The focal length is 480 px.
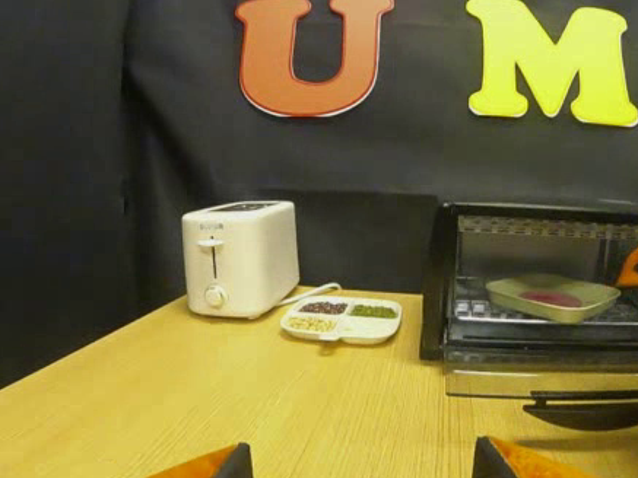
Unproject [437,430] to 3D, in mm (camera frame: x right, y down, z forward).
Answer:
(96, 182, 350)

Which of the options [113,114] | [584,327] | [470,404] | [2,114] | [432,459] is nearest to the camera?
[432,459]

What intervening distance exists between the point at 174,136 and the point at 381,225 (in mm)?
443

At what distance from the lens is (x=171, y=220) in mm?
911

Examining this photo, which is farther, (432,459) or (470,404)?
(470,404)

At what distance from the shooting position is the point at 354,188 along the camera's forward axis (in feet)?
2.704

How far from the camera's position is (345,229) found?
835mm

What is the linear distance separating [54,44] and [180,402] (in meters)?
0.701

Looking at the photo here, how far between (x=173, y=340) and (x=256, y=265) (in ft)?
0.508

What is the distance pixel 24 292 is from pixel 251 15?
713 mm

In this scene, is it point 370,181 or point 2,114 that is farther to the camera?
point 370,181

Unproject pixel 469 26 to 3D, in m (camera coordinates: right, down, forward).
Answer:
(0.268, -0.454, 0.755)

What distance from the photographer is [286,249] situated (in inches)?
28.34

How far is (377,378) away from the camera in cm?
45.6

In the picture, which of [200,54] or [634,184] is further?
[200,54]

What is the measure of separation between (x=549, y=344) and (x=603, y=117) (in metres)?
0.538

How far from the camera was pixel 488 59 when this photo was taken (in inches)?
29.65

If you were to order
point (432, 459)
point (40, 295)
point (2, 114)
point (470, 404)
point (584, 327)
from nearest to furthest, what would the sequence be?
point (432, 459), point (470, 404), point (584, 327), point (2, 114), point (40, 295)

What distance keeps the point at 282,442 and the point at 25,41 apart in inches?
30.50

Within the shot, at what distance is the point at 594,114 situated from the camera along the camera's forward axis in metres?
0.716

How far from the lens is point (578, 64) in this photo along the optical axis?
2.334 ft

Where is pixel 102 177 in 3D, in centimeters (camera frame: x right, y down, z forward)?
(-40.8, -13.3, 80.4)

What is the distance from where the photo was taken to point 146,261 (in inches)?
36.29
